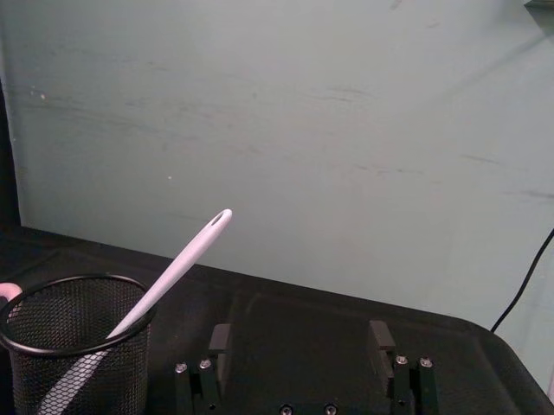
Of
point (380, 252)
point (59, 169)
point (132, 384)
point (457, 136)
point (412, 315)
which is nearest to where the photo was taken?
point (132, 384)

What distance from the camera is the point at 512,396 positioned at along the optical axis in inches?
13.78

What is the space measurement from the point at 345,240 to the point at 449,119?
1.113 ft

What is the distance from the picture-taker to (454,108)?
686 mm

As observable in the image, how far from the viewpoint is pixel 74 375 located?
194 millimetres

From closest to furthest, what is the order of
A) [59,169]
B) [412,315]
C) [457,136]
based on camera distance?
[412,315]
[457,136]
[59,169]

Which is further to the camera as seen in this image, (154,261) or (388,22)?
(388,22)

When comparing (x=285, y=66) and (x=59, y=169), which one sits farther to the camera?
(x=59, y=169)

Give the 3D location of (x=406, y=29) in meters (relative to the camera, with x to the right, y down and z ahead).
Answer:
(0.252, -0.347, 0.656)

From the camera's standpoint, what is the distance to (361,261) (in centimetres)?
81.2

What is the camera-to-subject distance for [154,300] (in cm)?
21.8

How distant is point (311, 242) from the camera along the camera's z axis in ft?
2.671

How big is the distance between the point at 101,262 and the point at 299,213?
446 millimetres

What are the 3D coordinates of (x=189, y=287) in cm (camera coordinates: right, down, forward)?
(-11.4, 10.3, 44.3)

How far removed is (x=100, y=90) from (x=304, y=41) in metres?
0.475

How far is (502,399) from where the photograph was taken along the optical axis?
346 mm

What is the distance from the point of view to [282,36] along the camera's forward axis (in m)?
0.691

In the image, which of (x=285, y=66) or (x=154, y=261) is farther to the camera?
(x=285, y=66)

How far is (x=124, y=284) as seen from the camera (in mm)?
260

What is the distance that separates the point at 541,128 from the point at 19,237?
3.118 ft

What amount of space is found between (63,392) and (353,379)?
0.262m

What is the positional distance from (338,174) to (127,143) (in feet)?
1.636

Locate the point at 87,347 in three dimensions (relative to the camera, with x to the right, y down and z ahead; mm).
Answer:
(-106, 78, 189)
